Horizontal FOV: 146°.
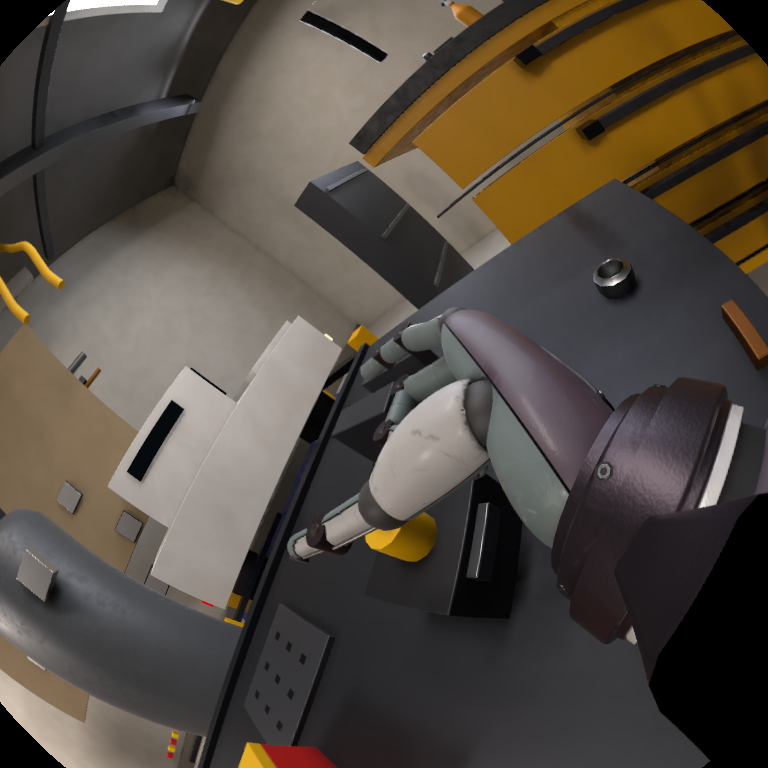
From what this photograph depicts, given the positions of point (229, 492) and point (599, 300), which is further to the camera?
point (229, 492)

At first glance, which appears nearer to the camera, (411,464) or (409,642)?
(411,464)

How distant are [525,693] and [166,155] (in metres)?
5.564

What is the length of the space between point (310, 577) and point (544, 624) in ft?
1.374

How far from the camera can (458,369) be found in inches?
4.05

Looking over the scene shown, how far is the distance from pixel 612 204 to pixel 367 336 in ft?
7.019

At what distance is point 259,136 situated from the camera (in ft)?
9.100

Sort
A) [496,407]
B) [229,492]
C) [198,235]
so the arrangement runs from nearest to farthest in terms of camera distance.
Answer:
[496,407] < [229,492] < [198,235]

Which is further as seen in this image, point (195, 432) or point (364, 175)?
point (364, 175)

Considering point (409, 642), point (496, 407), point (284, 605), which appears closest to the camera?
point (496, 407)

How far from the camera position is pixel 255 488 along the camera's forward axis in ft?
5.315

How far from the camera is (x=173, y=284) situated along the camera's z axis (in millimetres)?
3112

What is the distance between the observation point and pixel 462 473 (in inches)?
3.35

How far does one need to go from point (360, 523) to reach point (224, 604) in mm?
1830

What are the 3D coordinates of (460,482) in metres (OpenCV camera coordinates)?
(0.024, 0.031, 0.088)

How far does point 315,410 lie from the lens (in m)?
2.901

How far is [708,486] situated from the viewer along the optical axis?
2.5 centimetres

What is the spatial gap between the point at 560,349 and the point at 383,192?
91.59 inches

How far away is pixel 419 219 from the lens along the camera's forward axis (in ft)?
7.541

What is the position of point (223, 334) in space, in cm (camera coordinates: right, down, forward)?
(-203.5, -62.8, 340.8)

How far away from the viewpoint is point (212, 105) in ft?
7.785

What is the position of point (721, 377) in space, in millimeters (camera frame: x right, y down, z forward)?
(295, -6, 142)

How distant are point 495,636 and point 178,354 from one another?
3.756 meters
